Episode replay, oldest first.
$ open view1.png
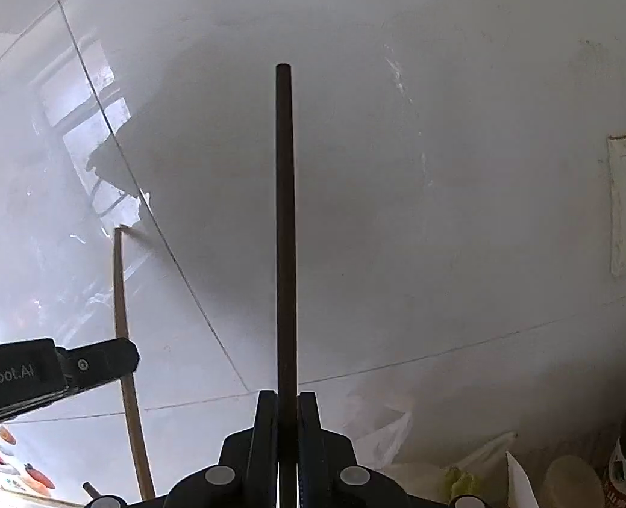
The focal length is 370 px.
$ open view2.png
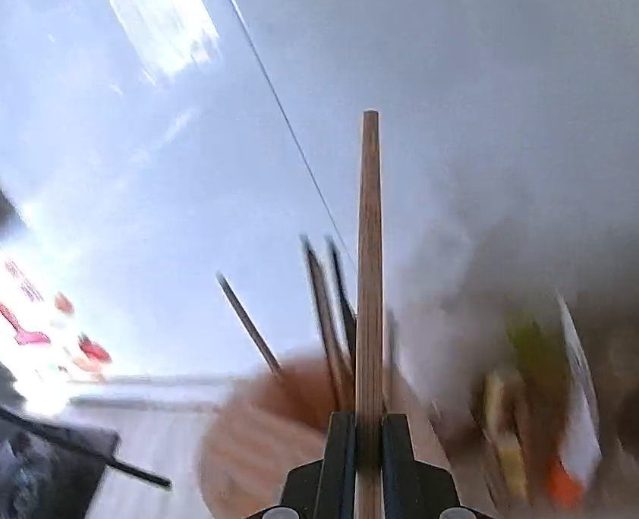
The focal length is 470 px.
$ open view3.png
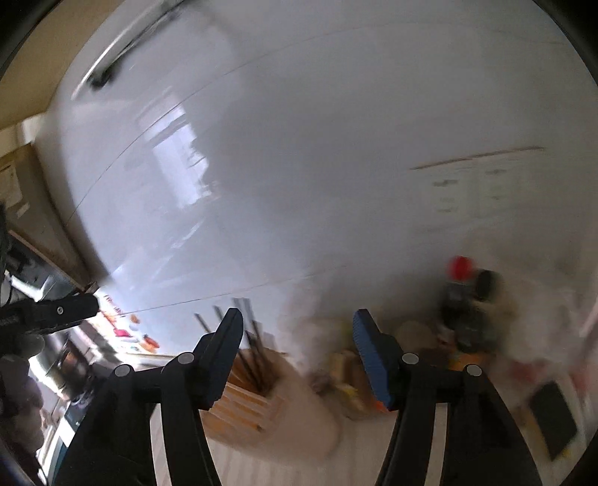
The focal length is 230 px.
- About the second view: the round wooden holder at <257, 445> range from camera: 27.1 cm
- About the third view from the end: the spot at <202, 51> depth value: 15.2 cm
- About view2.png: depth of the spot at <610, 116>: 25.7 cm
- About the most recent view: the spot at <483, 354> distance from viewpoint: 18.6 cm
